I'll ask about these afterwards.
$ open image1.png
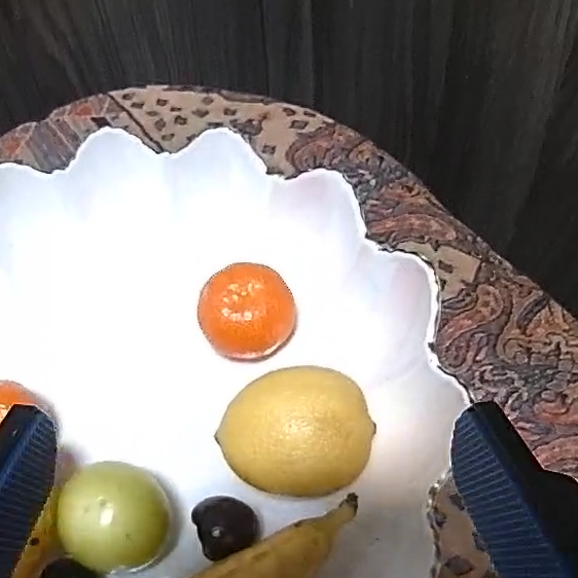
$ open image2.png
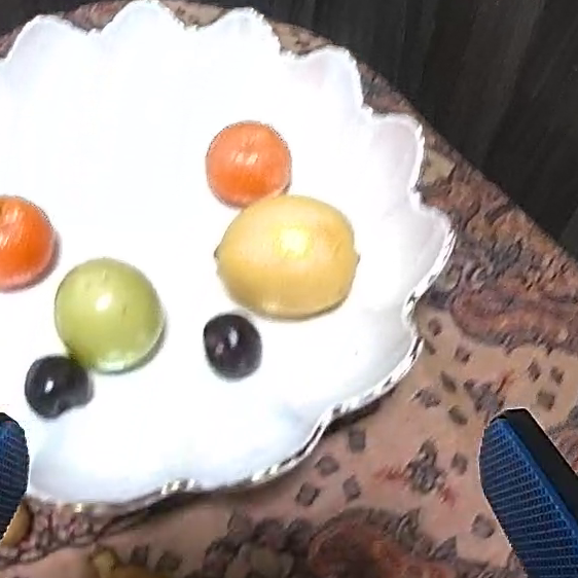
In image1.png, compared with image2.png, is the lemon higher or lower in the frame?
lower
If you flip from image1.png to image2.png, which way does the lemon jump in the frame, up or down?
up
